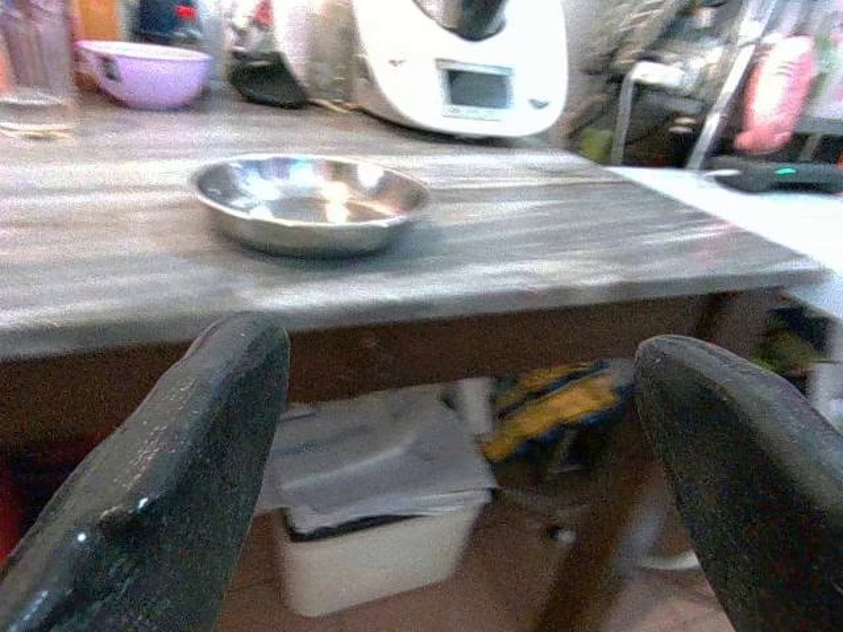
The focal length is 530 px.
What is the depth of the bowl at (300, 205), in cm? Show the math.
Actual span ≈ 13.9 cm
Edge pixels: (202, 202), (419, 210)
Apparent span = √((419 - 202)² + (210 - 202)²) = 217 px
Depth = focal length × actual span / apparent span = 530 × 13.9 / 217 = 33.9 cm
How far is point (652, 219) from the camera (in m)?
0.493
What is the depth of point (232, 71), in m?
0.743
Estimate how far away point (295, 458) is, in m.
0.773
